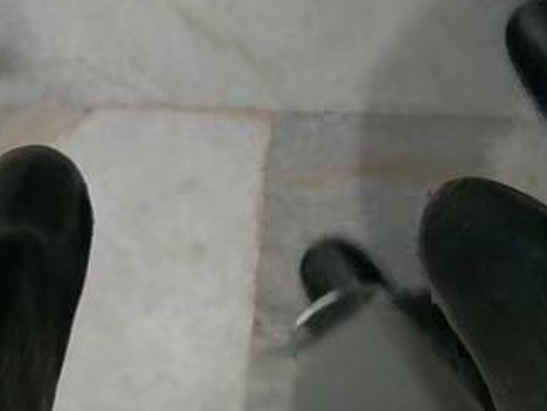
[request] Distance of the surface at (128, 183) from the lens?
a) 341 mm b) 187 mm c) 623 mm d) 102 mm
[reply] c) 623 mm
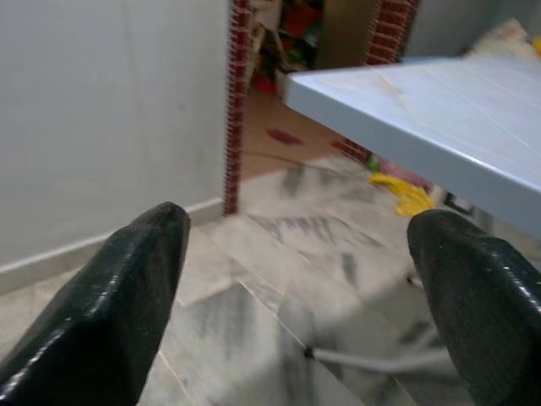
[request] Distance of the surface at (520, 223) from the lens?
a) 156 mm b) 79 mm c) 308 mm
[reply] c) 308 mm
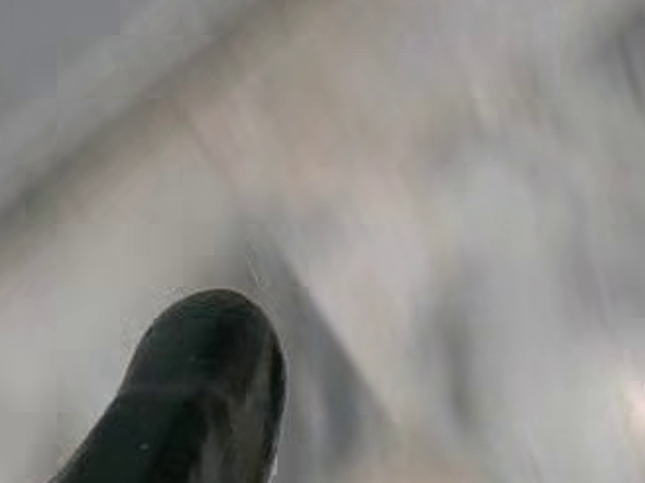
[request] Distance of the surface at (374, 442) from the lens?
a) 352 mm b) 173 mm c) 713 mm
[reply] c) 713 mm
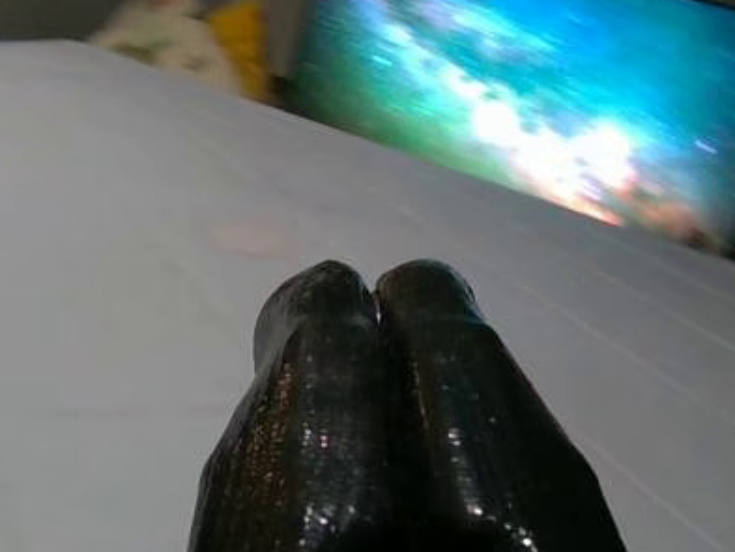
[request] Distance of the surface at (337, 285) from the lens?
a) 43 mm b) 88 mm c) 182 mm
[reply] b) 88 mm
